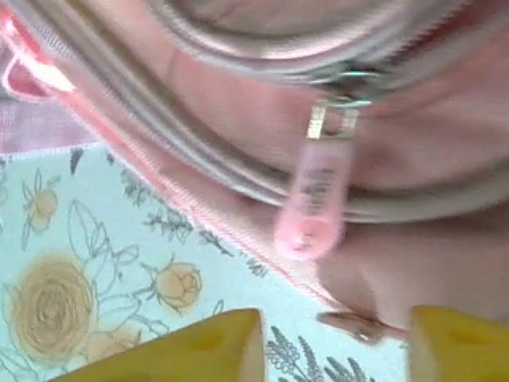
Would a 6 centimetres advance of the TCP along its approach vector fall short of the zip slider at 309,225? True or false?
false
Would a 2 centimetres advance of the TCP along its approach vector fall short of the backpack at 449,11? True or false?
true
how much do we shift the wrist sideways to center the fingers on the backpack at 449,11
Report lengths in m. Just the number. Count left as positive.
-0.019
